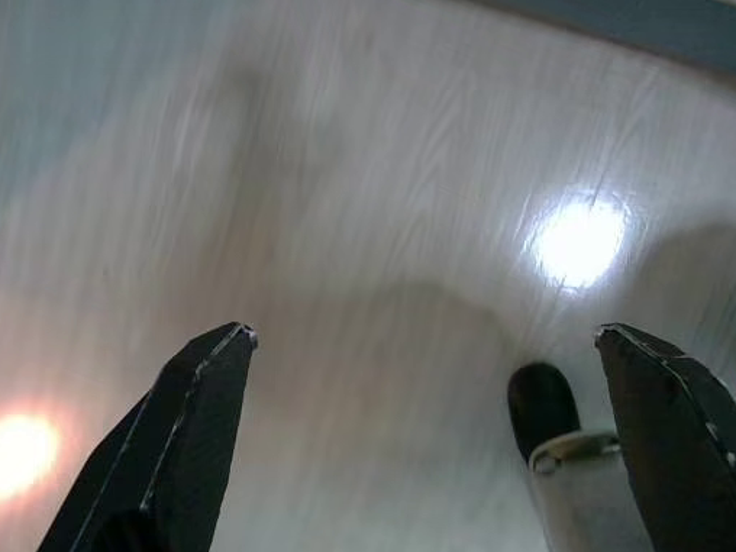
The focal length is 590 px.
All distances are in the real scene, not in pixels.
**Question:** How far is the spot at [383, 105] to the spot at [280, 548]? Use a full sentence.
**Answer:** A string stretched from the spot at [383, 105] to the spot at [280, 548] would measure 513 mm.

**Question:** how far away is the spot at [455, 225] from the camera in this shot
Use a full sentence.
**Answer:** The estimated depth of the spot at [455, 225] from the camera is 612 mm.

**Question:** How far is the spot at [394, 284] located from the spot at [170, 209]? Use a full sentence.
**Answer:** The estimated distance from the spot at [170, 209] to the spot at [394, 284] is 275 mm.

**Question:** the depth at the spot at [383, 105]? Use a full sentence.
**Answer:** Measured from the camera, the spot at [383, 105] is 613 mm away.

